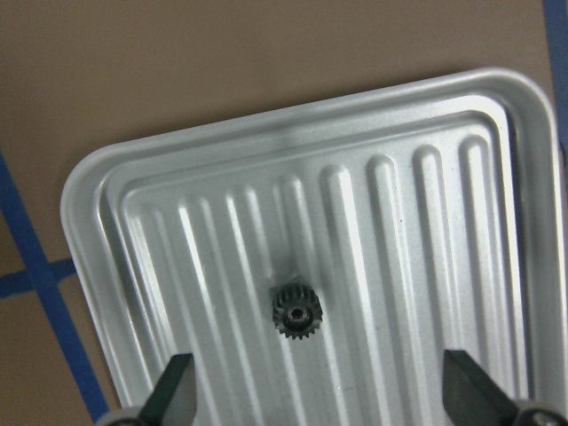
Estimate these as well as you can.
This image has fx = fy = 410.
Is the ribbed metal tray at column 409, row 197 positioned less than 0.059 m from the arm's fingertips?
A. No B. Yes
A.
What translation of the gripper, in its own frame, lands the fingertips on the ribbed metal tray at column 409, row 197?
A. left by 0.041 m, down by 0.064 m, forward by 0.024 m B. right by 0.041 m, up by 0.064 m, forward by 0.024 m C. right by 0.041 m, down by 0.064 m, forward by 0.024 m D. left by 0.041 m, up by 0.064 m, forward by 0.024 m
B.
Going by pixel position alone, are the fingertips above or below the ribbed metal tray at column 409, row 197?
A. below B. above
A.
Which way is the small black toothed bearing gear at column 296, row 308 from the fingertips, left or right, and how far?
left by 0.007 m
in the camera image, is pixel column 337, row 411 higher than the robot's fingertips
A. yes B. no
B.
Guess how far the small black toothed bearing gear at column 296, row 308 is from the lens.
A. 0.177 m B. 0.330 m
A.
